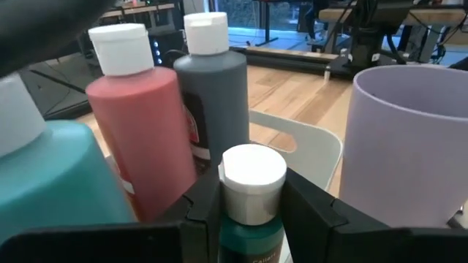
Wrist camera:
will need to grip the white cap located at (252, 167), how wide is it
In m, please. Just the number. 0.023
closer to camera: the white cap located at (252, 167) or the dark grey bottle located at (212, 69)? white cap
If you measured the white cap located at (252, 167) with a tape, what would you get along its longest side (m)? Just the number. 0.033
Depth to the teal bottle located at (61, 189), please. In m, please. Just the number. 0.076
